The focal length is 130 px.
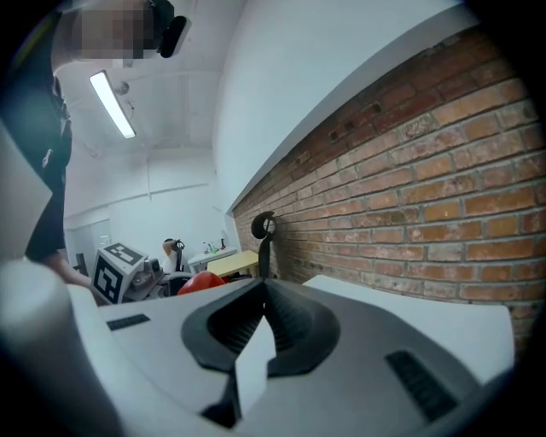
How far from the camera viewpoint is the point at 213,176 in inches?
92.98

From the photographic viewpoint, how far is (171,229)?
6.214 feet

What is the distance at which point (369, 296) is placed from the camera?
1.084 feet

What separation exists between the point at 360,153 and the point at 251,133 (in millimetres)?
597

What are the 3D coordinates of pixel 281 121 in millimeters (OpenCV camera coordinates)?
(43, -368, 427)

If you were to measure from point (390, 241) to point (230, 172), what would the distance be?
131.3 cm

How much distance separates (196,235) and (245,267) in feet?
4.855

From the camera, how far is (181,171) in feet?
6.870

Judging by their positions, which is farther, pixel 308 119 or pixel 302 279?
pixel 302 279

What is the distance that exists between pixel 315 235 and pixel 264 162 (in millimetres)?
434

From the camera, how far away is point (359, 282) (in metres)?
0.407

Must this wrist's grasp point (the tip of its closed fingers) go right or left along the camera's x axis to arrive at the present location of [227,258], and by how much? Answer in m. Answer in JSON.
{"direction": "left", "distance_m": 0.511}

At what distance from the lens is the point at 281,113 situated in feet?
1.372

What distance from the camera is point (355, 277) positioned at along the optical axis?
0.423 metres

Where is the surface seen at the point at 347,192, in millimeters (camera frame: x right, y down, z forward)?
(270, -88, 410)

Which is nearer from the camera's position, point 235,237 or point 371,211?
point 371,211

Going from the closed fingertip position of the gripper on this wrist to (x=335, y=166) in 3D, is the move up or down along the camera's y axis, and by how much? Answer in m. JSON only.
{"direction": "up", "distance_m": 0.243}

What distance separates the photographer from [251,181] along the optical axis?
83.3 centimetres

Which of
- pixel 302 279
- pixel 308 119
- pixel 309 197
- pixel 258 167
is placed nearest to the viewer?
pixel 308 119

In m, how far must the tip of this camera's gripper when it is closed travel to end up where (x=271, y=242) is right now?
0.921

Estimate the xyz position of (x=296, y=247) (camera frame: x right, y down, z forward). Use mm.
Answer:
(150, 178, 735)

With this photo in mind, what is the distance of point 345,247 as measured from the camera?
450 millimetres

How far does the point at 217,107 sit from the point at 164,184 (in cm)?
160.8

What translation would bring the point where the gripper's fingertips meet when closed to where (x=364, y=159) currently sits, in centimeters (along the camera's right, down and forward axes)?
(29.8, -23.4, 22.3)

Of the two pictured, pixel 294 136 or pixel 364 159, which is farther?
pixel 294 136

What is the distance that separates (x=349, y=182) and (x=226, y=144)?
1278mm

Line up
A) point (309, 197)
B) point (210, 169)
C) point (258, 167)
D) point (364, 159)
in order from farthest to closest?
point (210, 169) → point (258, 167) → point (309, 197) → point (364, 159)
